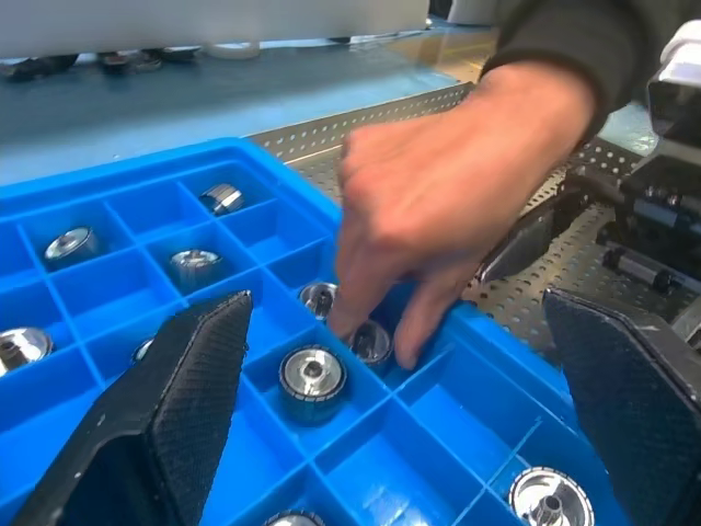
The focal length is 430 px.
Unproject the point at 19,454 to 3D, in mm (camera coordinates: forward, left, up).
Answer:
(190, 150, -87)

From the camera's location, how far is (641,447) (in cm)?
6.9

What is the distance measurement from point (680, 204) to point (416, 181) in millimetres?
115

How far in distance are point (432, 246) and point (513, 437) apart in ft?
0.378

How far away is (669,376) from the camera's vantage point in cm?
6.4

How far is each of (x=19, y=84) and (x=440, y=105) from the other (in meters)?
0.525

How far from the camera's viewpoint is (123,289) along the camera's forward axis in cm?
26.1

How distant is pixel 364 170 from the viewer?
199mm

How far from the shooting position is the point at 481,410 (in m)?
0.232

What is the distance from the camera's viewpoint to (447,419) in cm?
23.4

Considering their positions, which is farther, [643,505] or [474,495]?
[474,495]

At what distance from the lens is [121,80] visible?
54.6 cm

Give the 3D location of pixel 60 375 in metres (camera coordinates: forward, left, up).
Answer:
(0.202, 0.139, -0.054)

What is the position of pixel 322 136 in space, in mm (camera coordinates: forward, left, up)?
(466, 33, 136)

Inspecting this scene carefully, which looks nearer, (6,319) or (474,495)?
(474,495)

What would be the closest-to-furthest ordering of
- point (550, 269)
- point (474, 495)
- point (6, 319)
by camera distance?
point (474, 495)
point (6, 319)
point (550, 269)

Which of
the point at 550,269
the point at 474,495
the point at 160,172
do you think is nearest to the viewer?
the point at 474,495

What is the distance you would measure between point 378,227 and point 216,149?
7.67 inches

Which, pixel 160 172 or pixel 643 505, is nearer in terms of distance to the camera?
pixel 643 505

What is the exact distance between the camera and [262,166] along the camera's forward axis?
32.0 cm

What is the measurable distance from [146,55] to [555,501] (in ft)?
2.190

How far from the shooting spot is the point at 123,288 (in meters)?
0.261
